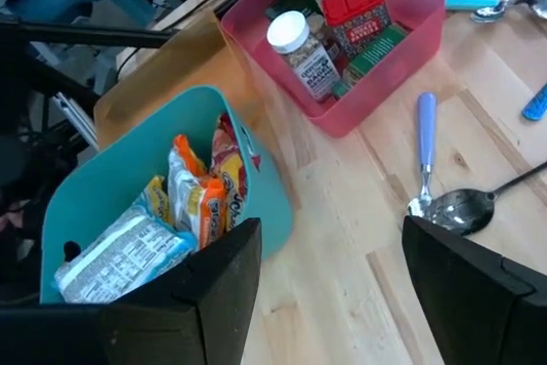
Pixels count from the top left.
Input: Assuming grippers parked at each side edge of the image and the closer one picks things up, will the left gripper pick up the teal bin seen at (96, 194)?
Output: yes
Input: Suppose the image is mirrored so that its top and bottom trade places. Is the teal bin seen at (96, 194) then on the right or left side?
Output: left
